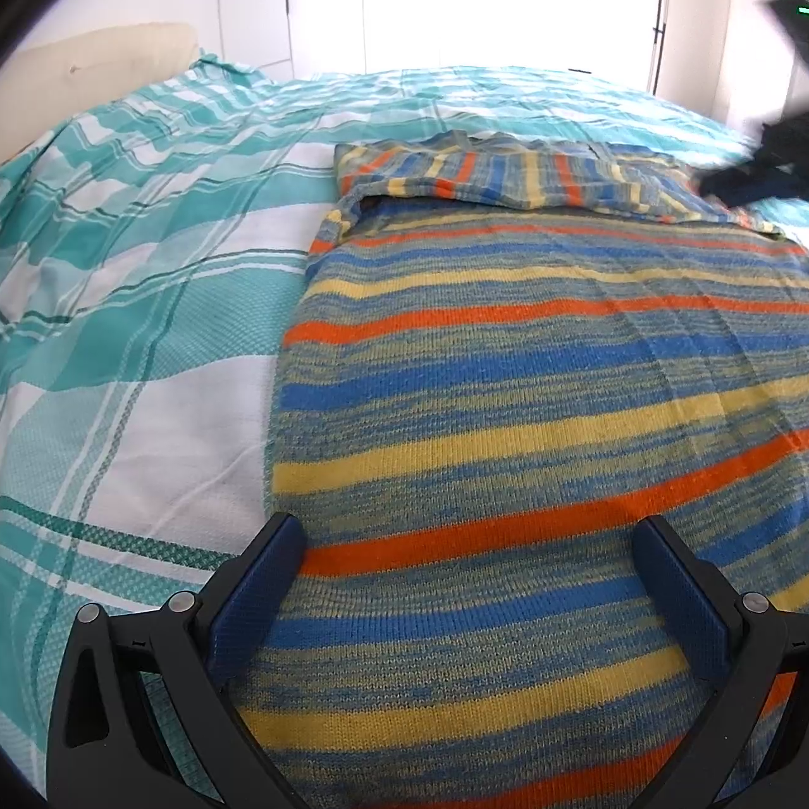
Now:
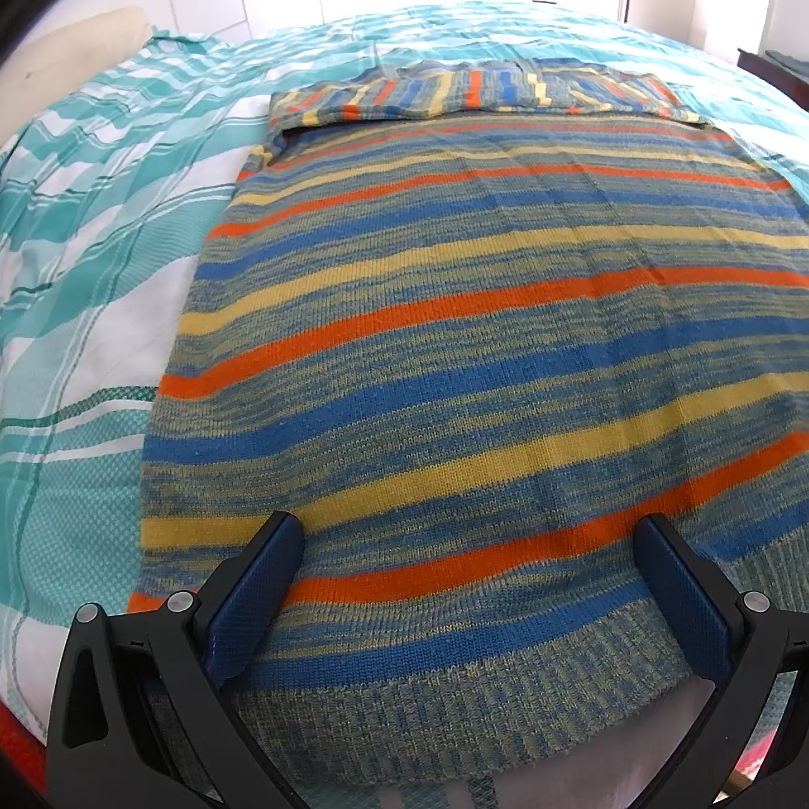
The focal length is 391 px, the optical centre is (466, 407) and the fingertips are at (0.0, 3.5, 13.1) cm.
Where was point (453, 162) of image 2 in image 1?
[586, 283]
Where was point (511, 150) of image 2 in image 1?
[636, 272]
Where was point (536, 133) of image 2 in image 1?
[648, 248]
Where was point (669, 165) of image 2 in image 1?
[772, 294]
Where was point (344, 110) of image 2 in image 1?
[436, 184]
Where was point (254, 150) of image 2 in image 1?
[329, 214]
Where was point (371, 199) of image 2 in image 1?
[508, 324]
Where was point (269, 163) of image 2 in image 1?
[345, 234]
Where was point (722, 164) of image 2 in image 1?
[807, 287]
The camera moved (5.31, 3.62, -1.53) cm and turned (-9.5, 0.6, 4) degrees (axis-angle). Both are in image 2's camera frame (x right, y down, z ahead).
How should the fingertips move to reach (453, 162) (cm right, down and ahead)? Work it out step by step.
Match in image 1: (586, 283)
Lens distortion: too large to triangulate
Estimated depth ≈ 16.6 cm
Right of the camera ≈ -0.7 cm
Down from the camera ≈ -12.1 cm
Offset = (right, down, depth) − fingertips = (-0.7, -12.1, 16.6) − (0.0, 3.5, 13.1) = (-0.7, -15.6, 3.5) cm
Between the fingers? no
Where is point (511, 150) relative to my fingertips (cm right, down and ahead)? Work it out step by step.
Match in image 1: (636, 272)
Lens distortion: too large to triangulate
Estimated depth ≈ 17.4 cm
Right of the camera ≈ 2.4 cm
Down from the camera ≈ -13.6 cm
Offset = (right, down, depth) − fingertips = (2.4, -13.6, 17.4) − (0.0, 3.5, 13.1) = (2.4, -17.1, 4.3) cm
Between the fingers? no
